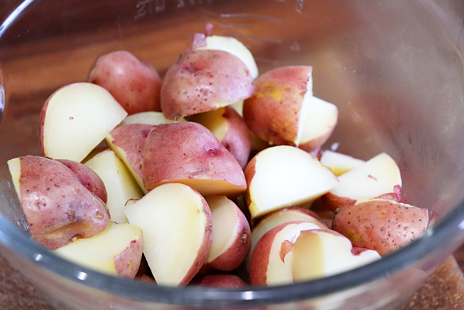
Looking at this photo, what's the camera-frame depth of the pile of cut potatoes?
approximately 26.0 centimetres
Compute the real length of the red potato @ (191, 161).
approximately 4.6 centimetres
